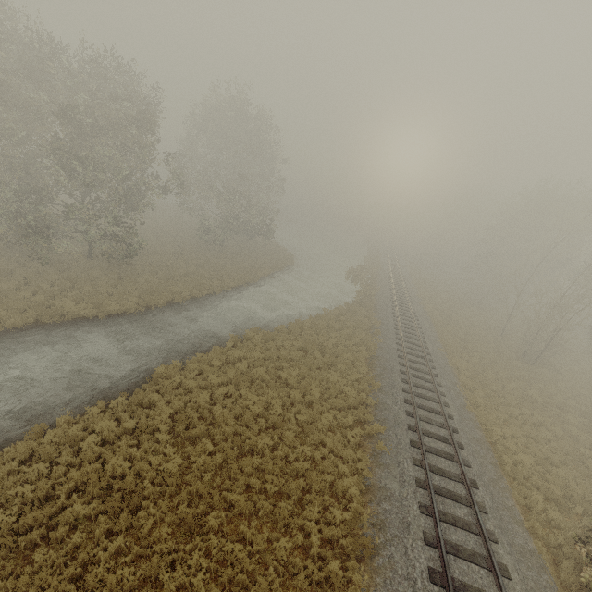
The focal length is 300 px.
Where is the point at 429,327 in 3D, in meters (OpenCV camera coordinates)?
(12.32, 2.94, 27.28)

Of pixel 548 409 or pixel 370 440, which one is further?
pixel 548 409

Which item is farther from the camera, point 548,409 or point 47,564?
point 548,409

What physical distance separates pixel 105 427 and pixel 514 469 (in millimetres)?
17439

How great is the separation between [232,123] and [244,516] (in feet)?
112

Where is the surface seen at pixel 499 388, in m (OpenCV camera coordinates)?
(13.72, 6.19, 19.91)

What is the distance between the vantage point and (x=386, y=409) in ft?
48.9

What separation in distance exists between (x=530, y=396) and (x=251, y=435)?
773 inches

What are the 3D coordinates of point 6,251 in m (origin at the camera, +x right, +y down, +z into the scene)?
(-21.18, -3.29, 21.69)

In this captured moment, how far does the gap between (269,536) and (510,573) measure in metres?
7.26

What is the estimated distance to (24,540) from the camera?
291 inches

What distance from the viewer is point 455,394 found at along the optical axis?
1766cm

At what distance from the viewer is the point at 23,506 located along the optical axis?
25.8 feet

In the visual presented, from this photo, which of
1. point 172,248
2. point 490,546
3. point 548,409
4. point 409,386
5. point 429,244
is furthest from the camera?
point 429,244

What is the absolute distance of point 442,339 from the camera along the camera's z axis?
2488cm

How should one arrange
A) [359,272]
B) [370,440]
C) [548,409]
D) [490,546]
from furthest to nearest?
[359,272] > [548,409] > [370,440] > [490,546]

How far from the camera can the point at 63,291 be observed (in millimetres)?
19312

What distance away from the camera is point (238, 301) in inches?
975

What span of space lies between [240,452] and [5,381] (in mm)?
10186

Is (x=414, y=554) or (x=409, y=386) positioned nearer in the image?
(x=414, y=554)

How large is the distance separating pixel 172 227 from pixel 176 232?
4.06 meters
